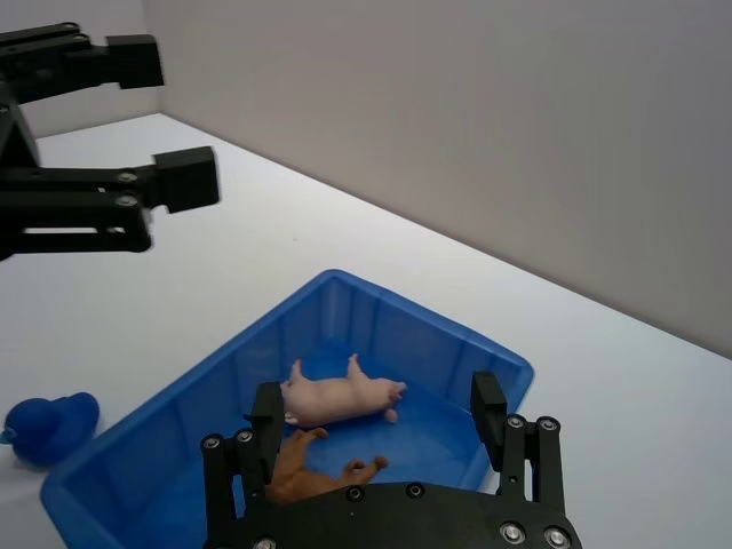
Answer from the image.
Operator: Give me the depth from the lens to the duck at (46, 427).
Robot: about 11.0 inches
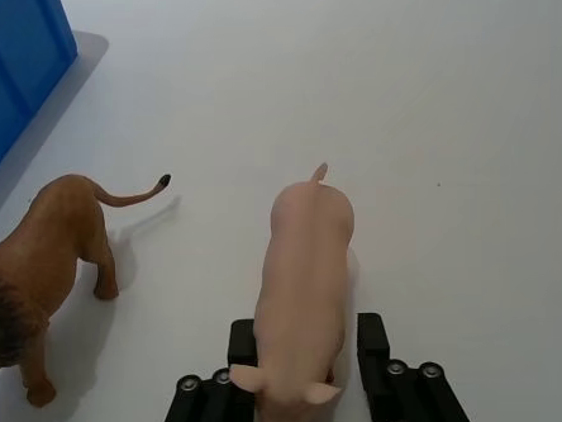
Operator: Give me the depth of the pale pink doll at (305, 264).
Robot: about 6.5 inches
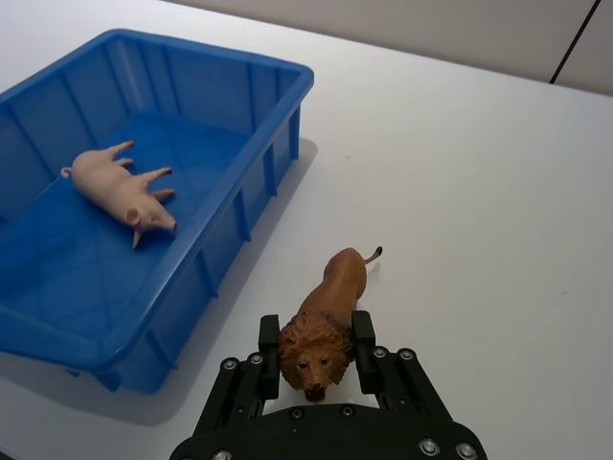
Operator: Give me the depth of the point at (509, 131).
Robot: about 14.0 inches
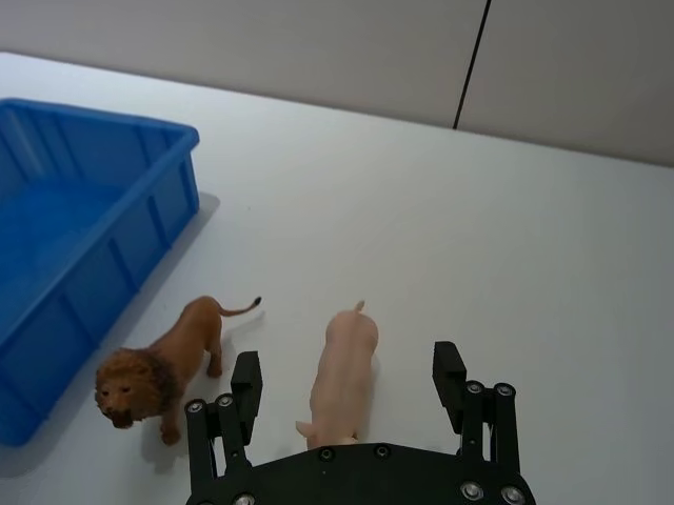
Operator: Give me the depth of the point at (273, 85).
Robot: about 20.8 inches
